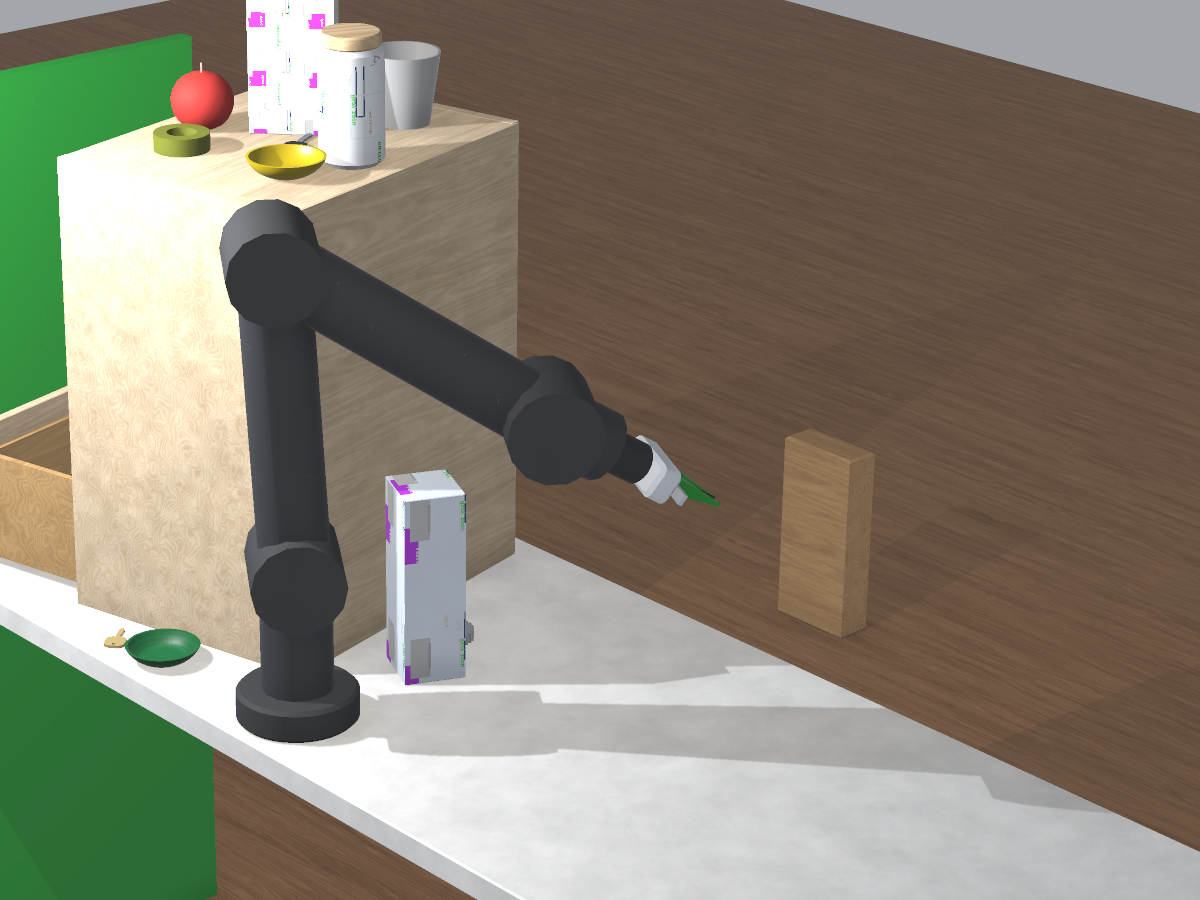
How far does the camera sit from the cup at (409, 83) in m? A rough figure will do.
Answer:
3.5 m
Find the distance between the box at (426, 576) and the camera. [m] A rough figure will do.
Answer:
3.4 m
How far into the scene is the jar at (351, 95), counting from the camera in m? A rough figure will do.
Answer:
3.4 m
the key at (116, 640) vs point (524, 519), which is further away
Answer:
Point (524, 519)
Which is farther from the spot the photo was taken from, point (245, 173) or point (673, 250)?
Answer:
Point (673, 250)
